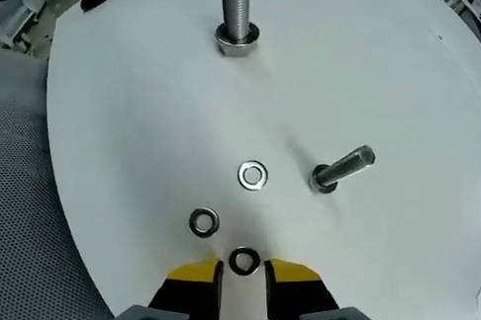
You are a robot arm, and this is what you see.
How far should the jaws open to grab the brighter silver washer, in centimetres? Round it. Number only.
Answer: 2
